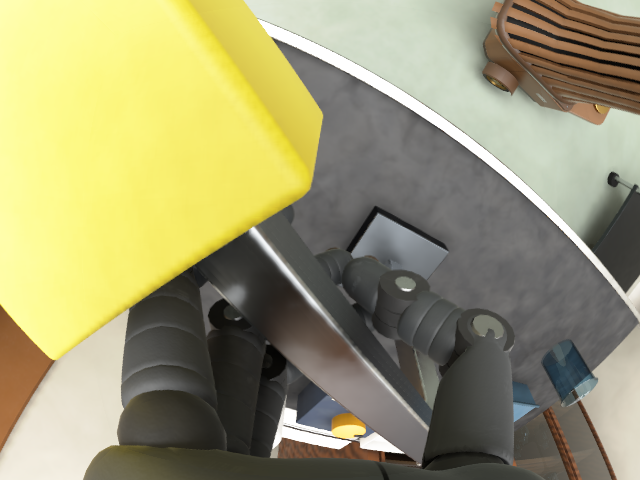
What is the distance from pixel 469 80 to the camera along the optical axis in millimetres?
952

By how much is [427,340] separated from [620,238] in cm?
178.9

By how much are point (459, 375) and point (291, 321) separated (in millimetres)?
49

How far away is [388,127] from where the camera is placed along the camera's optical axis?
27.4 centimetres

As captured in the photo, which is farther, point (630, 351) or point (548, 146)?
point (630, 351)

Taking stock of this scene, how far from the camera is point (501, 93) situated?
3.156 ft

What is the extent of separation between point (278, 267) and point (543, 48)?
99.6 centimetres

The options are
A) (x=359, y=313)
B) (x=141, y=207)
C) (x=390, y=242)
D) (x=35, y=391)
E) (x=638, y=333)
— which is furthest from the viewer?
(x=638, y=333)

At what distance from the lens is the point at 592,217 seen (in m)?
1.20

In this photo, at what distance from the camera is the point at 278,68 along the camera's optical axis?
4.4 centimetres

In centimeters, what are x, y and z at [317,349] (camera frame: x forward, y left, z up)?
(8.6, 0.1, -3.2)

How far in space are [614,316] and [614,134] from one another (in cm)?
126.3

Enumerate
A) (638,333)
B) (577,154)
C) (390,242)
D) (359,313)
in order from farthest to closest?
(638,333) > (577,154) > (390,242) > (359,313)

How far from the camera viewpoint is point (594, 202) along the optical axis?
1.15m

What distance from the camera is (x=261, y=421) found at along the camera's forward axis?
81 millimetres

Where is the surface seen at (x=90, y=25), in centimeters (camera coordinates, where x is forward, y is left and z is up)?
(1.7, 2.1, 2.0)

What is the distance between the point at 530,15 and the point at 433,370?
3.234ft

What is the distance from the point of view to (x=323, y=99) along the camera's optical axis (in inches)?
10.37

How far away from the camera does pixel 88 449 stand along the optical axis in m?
0.75

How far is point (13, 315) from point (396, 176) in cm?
30.7

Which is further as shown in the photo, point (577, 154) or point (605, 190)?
point (605, 190)

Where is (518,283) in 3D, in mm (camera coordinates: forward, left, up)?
(363, -281, -62)
